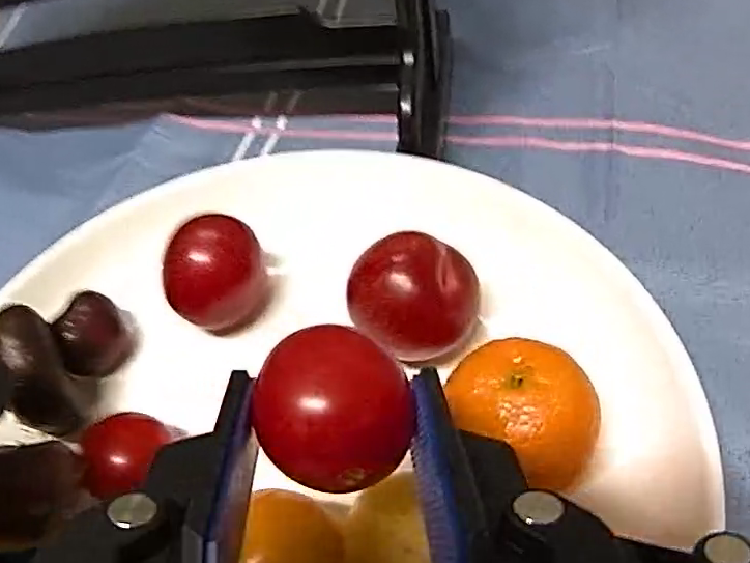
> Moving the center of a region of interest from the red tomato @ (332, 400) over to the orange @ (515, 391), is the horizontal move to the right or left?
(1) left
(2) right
2
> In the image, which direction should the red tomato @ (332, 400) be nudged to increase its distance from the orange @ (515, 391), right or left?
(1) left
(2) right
1
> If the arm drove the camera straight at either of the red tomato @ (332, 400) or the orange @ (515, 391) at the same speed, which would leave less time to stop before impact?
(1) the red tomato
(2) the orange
1
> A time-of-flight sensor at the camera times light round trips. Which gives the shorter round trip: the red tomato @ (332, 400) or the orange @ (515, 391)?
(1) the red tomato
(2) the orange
1
